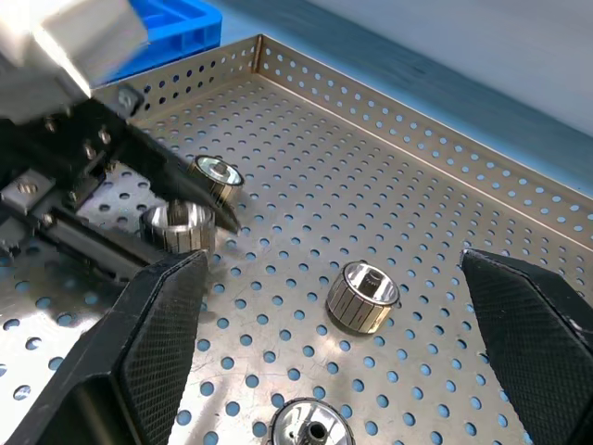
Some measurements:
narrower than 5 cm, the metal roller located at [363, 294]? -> Yes.
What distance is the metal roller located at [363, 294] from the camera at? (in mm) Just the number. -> 194
